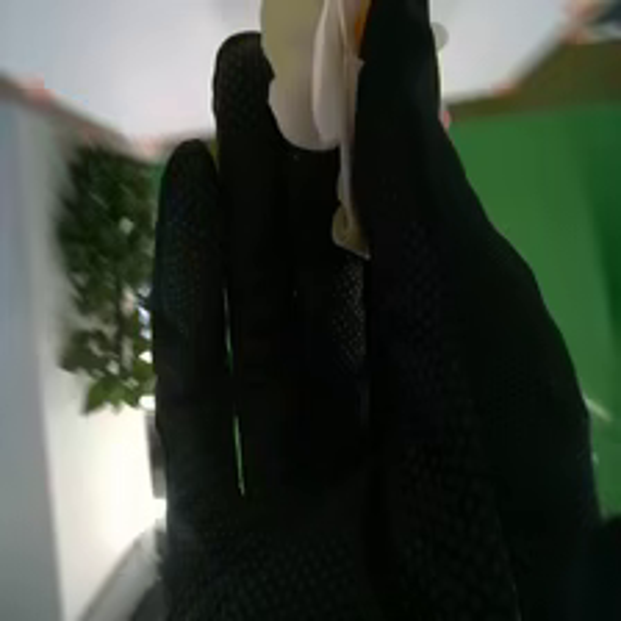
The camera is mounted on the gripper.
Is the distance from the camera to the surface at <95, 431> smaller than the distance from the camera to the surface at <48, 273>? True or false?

false

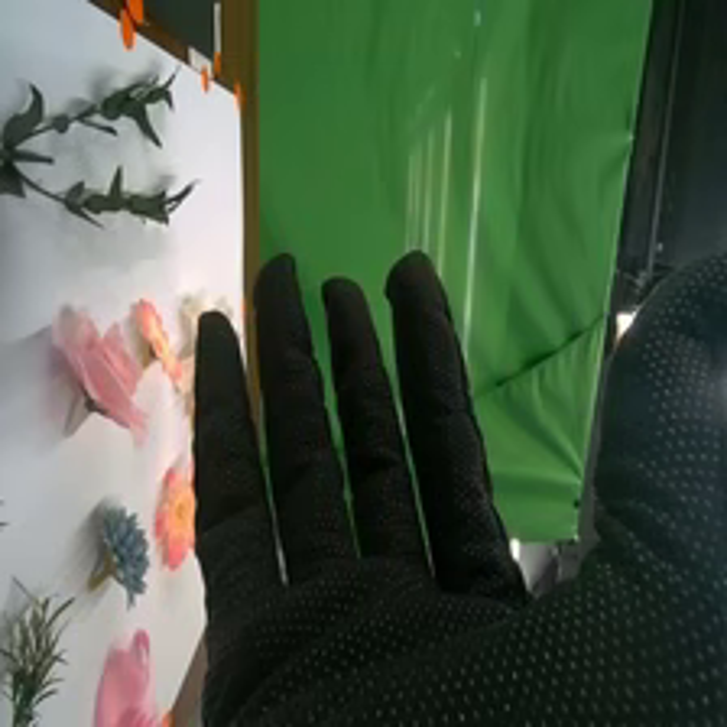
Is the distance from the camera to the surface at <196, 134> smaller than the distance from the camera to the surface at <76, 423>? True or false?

false

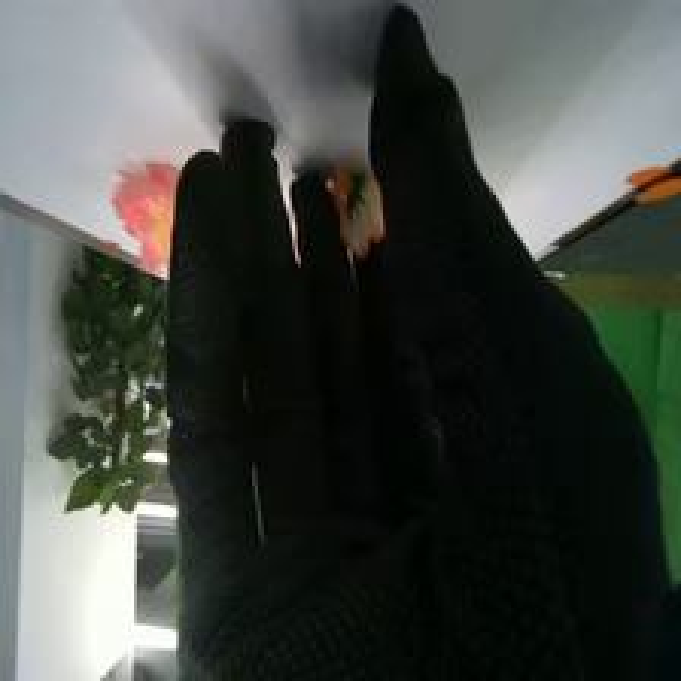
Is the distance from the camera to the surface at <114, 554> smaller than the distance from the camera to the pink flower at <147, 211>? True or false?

false

